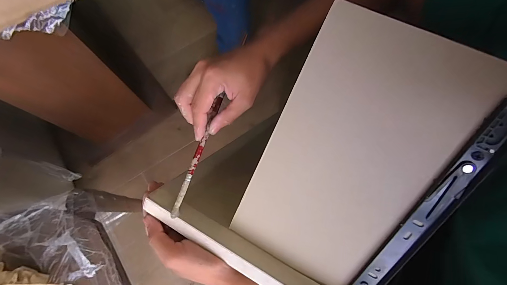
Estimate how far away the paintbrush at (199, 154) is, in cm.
31.9
